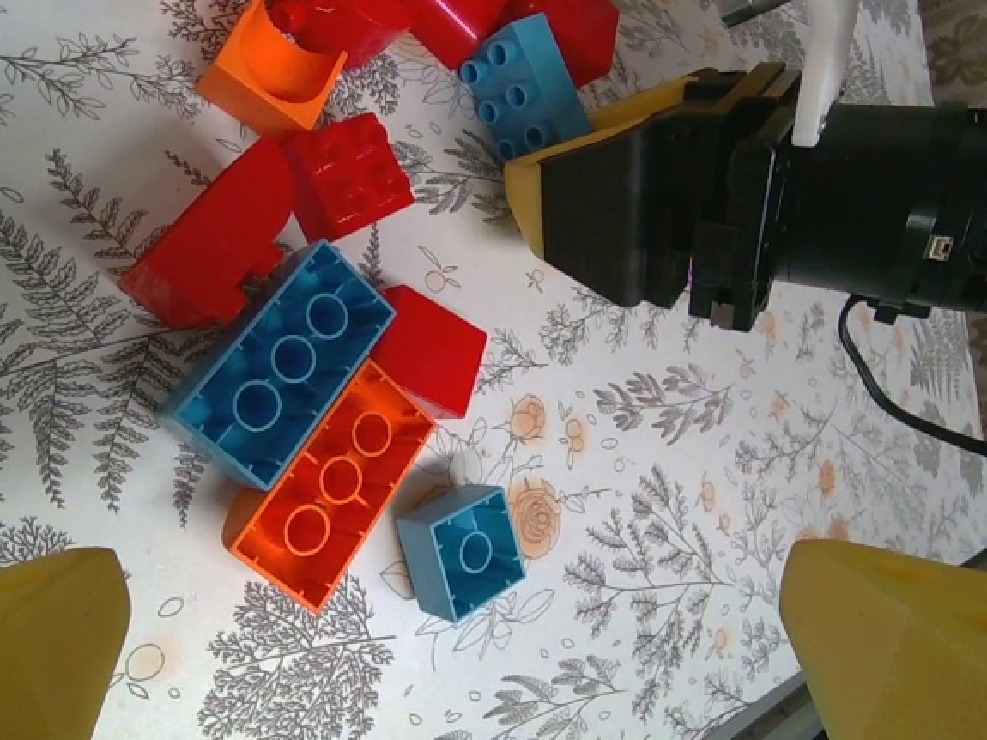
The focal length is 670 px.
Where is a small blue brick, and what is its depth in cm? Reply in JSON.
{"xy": [519, 79], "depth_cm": 24.4}
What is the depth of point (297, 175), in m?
0.20
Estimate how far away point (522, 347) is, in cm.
26.3
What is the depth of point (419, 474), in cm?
22.7
